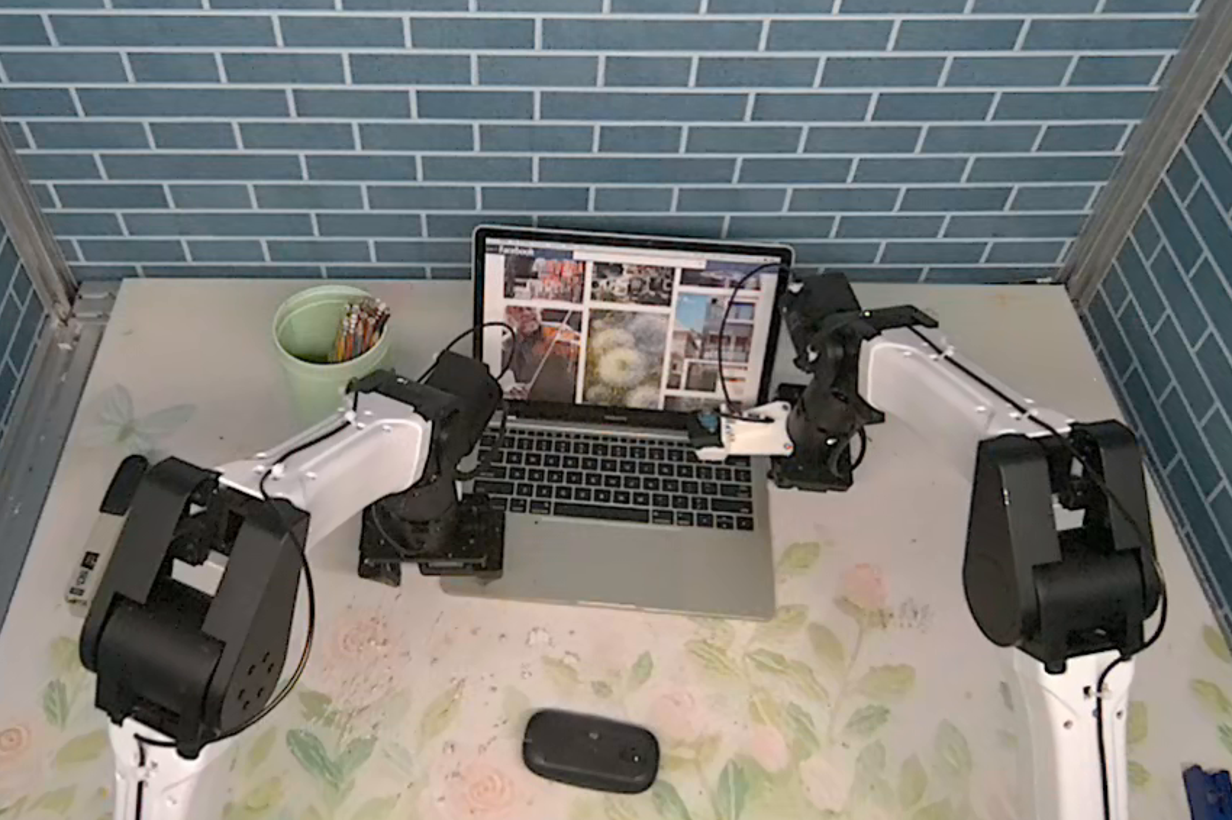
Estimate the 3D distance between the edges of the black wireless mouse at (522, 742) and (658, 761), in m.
0.112
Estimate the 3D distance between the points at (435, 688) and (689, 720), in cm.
21.9
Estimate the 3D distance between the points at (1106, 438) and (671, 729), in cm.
43.5
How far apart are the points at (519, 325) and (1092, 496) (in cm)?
55.9
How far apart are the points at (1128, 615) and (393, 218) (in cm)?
82.2
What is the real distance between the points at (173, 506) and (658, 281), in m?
0.574
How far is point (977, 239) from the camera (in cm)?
122.5
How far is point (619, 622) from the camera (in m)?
0.967
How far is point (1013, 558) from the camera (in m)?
0.619
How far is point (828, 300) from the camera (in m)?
0.914
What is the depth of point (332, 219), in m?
1.197
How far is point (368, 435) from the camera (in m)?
0.684
